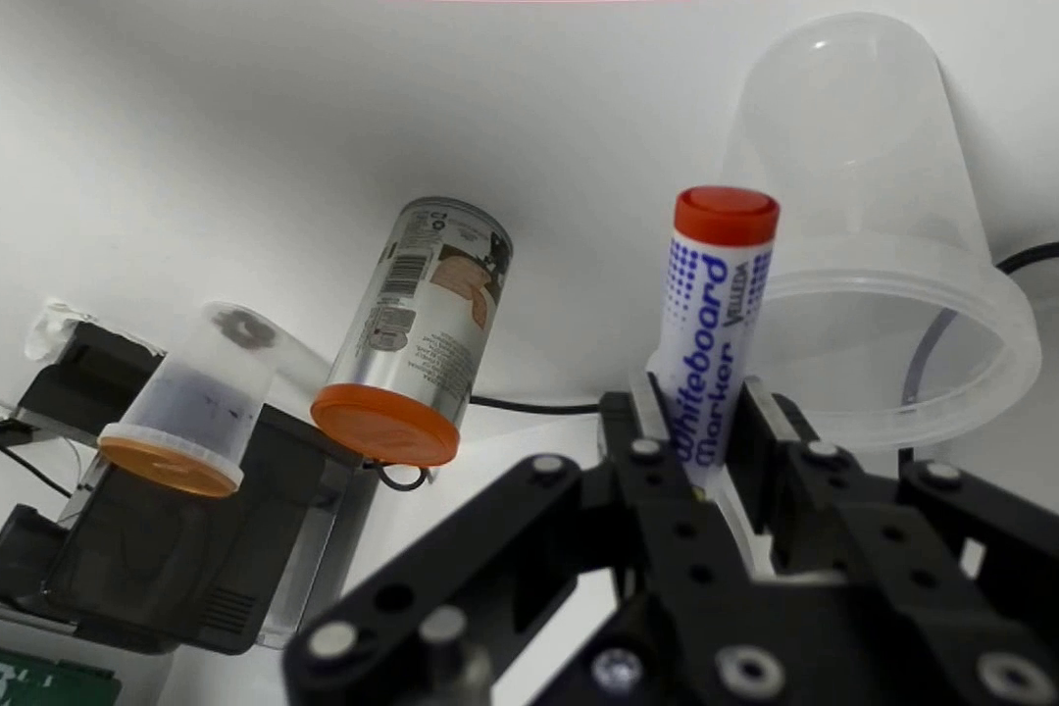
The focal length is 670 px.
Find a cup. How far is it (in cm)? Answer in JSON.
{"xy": [853, 137], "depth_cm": 28.4}
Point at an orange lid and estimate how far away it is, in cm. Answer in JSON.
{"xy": [387, 426], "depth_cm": 33.3}
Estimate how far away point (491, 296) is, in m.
0.376
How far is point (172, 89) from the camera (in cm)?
35.3
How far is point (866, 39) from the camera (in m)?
0.249
